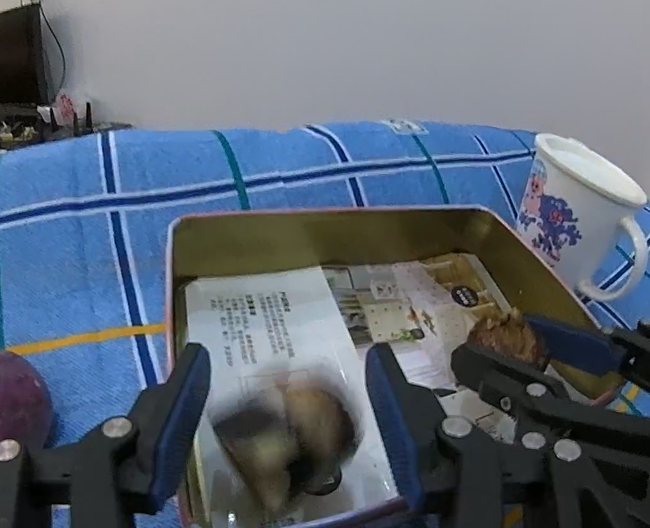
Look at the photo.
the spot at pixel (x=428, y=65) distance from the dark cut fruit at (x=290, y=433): 114 centimetres
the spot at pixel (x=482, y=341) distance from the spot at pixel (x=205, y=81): 128 centimetres
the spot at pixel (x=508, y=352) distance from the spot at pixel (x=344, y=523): 10 centimetres
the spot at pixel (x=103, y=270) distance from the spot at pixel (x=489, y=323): 20 centimetres
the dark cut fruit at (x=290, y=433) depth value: 11 centimetres
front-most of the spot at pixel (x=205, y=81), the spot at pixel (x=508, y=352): The spot at pixel (x=508, y=352)
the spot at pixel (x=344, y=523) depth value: 9 centimetres
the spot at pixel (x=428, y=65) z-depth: 100 centimetres
